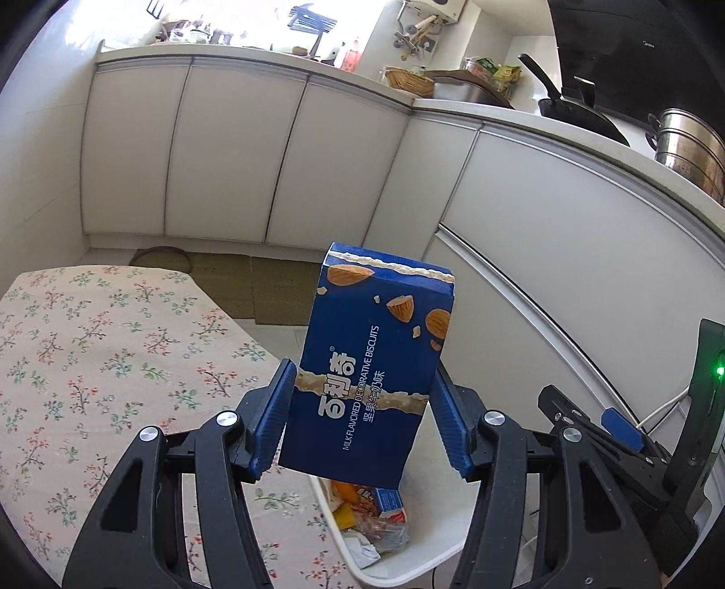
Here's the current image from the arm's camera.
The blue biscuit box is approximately 2.1 inches in width.
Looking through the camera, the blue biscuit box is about 4.2 inches away.
